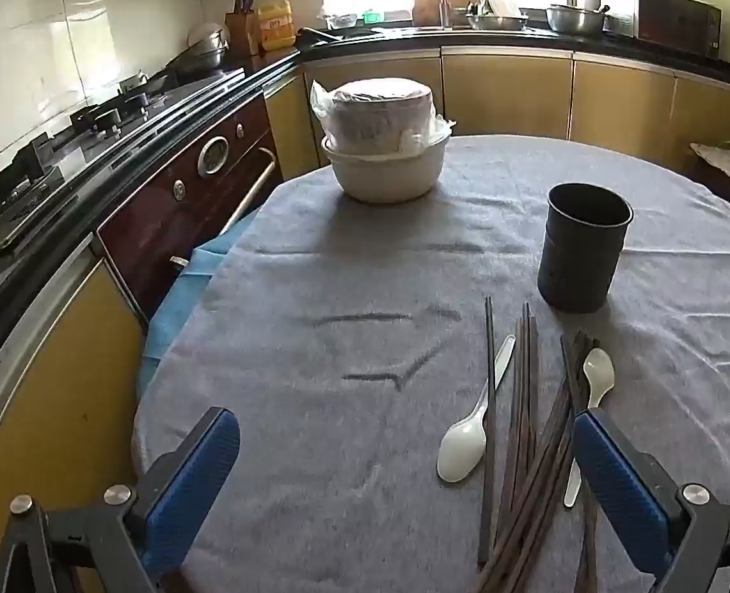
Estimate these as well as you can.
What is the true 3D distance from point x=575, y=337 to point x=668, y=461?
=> around 14.0 centimeters
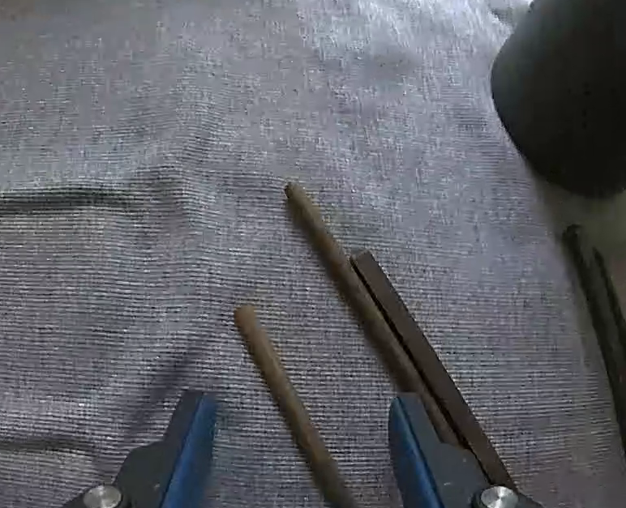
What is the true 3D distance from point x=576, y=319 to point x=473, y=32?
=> around 12.0 centimeters
